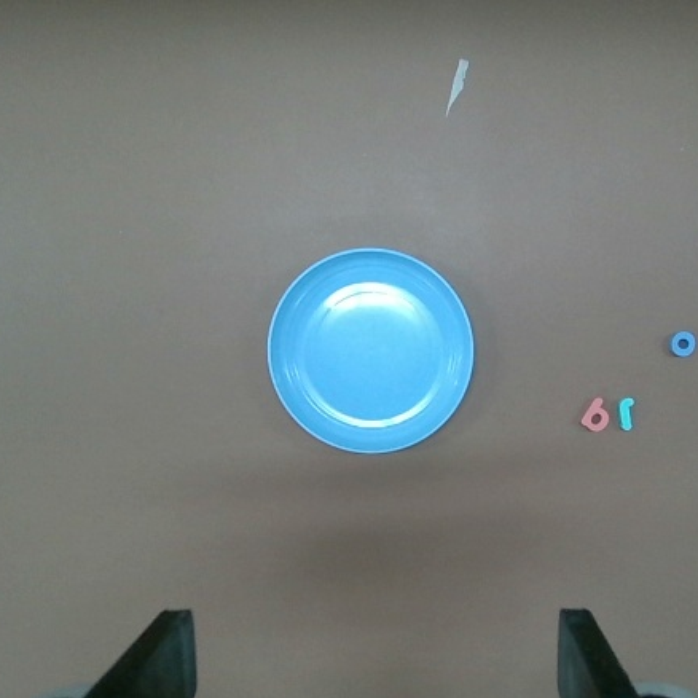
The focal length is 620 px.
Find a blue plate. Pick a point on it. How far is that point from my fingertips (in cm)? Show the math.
Where the fingertips would meet: at (378, 622), depth ~ 16.4 cm
Blue plate: at (372, 333), depth ~ 61.1 cm
Ahead = object depth - fingertip depth = 61.1 - 16.4 = 44.7 cm
Right of the fingertips ~ -3.5 cm
Down from the fingertips ~ -11.7 cm
Straight-line distance = sqrt(ahead**2 + right**2 + down**2) = sqrt(44.7**2 + (-3.5)**2 + (-11.7)**2) = 46.3 cm
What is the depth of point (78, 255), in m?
0.601
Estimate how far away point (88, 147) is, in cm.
59.0
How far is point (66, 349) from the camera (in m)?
0.611
